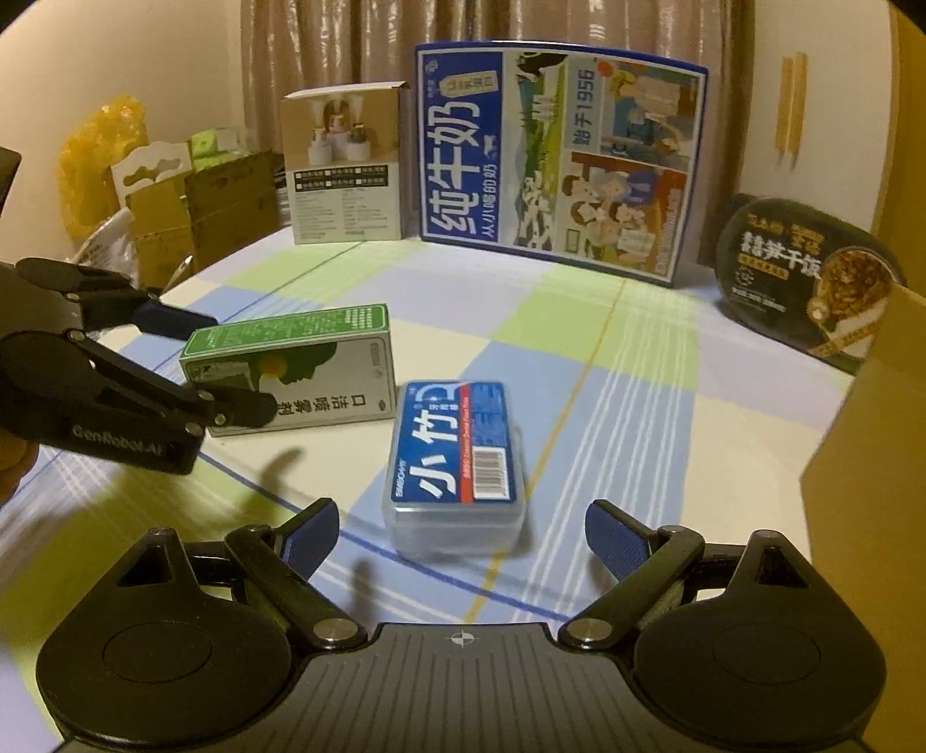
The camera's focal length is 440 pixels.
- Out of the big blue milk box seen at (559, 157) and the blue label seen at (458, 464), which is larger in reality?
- the big blue milk box
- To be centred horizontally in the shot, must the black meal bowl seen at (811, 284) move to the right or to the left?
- left
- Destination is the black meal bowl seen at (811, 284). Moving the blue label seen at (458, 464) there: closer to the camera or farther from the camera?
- farther
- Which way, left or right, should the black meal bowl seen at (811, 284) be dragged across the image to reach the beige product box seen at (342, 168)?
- left
